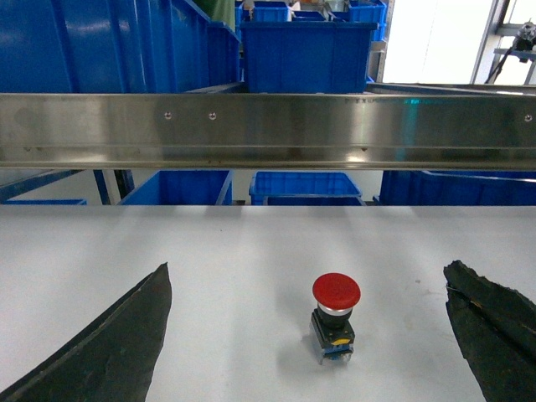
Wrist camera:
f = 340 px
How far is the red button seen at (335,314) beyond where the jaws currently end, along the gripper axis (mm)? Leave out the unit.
110

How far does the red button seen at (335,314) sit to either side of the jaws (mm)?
39 to the right

